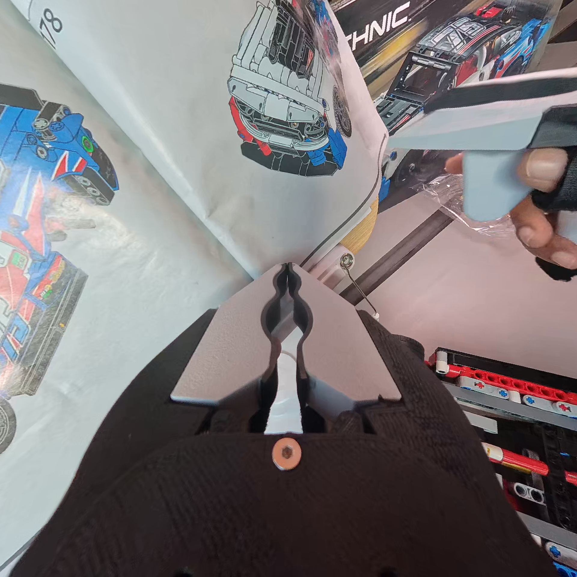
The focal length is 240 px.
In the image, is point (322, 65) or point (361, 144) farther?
point (361, 144)

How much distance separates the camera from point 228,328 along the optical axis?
8.7 cm

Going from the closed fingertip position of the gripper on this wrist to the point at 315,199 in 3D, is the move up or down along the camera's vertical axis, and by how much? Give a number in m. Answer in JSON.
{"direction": "up", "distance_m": 0.038}

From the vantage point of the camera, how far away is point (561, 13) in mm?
557

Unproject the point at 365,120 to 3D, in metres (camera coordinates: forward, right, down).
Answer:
(0.169, 0.054, -0.117)

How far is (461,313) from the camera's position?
0.283 metres

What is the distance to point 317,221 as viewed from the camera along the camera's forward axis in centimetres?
14.7

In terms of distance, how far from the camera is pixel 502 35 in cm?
28.7

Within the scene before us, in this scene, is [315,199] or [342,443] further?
[315,199]

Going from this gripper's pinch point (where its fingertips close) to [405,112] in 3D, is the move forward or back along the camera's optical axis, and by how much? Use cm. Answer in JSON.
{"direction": "forward", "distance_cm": 16.0}

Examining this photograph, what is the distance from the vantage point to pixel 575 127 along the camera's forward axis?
97 mm

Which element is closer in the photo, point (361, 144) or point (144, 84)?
point (144, 84)

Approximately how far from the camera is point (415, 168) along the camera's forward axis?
0.380 meters

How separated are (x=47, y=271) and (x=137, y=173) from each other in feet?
0.189

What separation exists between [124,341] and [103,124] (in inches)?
3.85

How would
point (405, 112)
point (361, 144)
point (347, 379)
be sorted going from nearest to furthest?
1. point (347, 379)
2. point (361, 144)
3. point (405, 112)

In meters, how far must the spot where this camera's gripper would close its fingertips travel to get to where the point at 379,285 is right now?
0.229

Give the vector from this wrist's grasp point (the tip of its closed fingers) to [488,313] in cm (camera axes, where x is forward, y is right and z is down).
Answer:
(12.0, 22.5, 4.3)

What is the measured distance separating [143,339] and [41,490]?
81 mm

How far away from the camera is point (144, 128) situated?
10.5 centimetres

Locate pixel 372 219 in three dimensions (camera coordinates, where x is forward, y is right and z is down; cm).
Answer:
(19.6, 6.8, -5.6)

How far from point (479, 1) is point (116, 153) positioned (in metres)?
0.402

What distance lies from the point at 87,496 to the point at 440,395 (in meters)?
0.083

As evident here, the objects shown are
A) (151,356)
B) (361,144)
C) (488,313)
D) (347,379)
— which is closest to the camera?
(347,379)

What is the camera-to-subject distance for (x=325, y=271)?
160 mm

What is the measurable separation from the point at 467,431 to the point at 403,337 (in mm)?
153

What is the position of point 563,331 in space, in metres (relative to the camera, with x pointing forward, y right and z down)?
(0.240, 0.273, 0.043)
